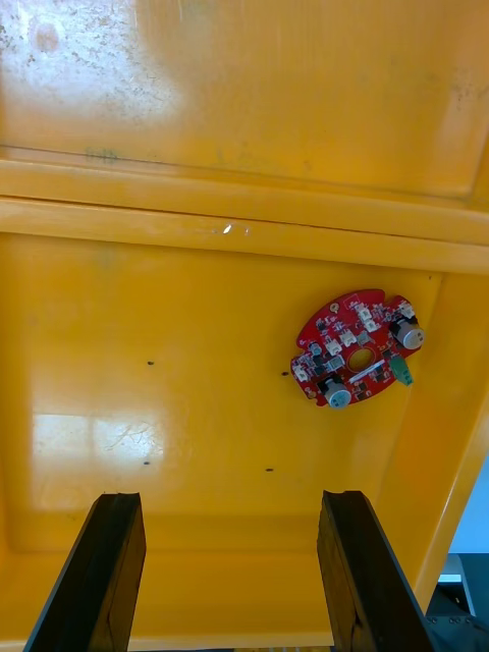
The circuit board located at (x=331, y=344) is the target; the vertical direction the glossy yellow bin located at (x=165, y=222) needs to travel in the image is down.
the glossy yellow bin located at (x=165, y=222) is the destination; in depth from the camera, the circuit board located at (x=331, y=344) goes closer
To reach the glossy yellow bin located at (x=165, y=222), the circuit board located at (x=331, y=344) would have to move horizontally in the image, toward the left.
